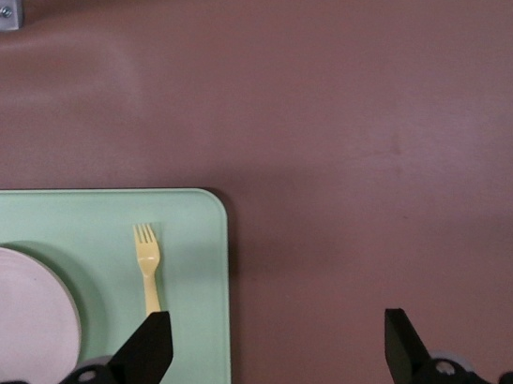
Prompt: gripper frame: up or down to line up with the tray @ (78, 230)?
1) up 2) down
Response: 2

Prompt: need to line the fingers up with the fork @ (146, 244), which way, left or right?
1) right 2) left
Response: 2

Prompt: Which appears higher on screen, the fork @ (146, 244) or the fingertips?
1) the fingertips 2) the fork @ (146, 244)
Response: 2

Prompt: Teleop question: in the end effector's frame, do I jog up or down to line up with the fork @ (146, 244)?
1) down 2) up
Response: 1

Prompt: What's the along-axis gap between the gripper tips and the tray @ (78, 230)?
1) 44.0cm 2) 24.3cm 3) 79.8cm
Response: 2

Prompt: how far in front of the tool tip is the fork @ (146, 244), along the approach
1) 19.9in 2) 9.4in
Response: 2

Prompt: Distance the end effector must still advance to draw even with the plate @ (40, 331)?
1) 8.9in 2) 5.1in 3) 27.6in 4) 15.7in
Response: 1

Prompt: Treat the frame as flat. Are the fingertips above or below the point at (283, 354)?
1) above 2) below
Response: 1

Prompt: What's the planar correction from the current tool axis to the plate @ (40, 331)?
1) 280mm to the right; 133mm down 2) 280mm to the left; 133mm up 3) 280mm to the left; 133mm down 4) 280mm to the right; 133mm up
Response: 3

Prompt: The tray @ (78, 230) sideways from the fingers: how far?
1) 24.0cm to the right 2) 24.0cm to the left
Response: 2

